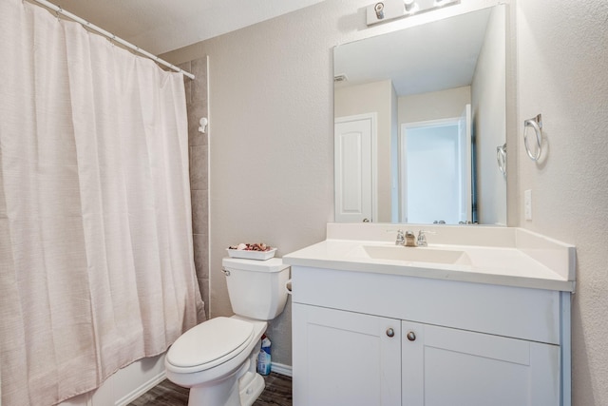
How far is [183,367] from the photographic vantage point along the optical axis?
116cm

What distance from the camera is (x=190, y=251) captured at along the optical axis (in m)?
1.94

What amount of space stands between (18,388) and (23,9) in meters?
1.57

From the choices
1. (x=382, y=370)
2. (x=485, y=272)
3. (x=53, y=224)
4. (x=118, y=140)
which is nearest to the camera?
(x=485, y=272)

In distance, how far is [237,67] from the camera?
6.42 feet

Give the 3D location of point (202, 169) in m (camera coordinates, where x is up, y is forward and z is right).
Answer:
(0.25, 2.07, -0.75)

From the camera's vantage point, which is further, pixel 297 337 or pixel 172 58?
pixel 172 58

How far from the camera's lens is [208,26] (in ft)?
6.45

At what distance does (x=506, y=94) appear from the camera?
1.30 meters

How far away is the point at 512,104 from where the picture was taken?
129 centimetres

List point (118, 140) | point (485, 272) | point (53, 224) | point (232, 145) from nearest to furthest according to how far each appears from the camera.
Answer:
point (485, 272)
point (53, 224)
point (118, 140)
point (232, 145)

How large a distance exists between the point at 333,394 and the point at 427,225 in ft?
2.98

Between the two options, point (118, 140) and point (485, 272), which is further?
point (118, 140)

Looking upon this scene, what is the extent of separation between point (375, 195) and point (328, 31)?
3.34 feet

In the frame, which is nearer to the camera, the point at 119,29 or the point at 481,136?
the point at 481,136

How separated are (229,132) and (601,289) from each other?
6.39ft

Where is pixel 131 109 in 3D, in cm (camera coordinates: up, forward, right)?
(55, 164, -102)

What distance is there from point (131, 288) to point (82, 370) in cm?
40

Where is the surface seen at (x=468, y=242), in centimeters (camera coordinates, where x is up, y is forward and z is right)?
(-20, 138, 82)

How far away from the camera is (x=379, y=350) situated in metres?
1.02

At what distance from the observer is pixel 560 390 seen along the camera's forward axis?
80 centimetres

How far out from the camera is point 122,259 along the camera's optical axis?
1503 millimetres

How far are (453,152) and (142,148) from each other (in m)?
1.76
